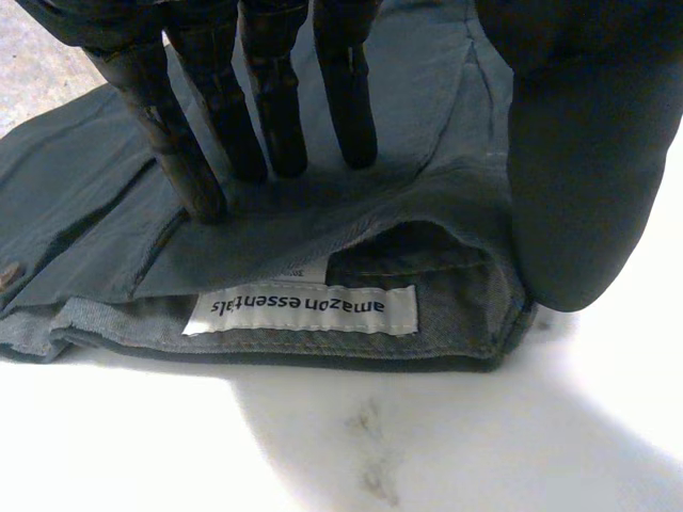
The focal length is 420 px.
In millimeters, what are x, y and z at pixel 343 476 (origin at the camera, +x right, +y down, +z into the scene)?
(0, 100, 192)

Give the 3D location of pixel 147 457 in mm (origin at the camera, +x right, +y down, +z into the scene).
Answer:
(-99, 101, 212)

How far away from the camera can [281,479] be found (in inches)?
7.68

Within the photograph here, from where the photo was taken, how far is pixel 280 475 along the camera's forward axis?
7.73 inches

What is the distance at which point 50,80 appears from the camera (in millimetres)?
558

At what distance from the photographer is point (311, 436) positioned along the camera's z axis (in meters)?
0.206

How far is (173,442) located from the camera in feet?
0.704

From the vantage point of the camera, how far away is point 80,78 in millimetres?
574

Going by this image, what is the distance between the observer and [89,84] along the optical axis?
22.90 inches

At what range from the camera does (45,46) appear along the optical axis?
54.1 centimetres

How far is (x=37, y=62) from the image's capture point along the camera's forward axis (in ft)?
1.783
